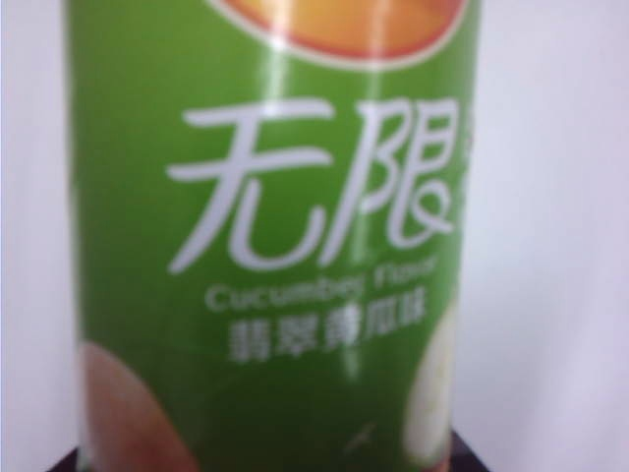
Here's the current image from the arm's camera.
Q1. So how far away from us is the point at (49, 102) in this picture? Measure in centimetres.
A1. I'd estimate 11.9 centimetres.

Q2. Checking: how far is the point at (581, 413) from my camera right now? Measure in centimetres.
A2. The point at (581, 413) sits about 12.2 centimetres away.

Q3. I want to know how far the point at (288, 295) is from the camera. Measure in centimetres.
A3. Close to 6.1 centimetres.

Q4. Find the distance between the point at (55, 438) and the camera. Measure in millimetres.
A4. The camera is 131 millimetres from the point at (55, 438).

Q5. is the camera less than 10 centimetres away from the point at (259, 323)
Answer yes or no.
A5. Yes

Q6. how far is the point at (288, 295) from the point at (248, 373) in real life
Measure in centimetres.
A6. 1.2 centimetres or so.

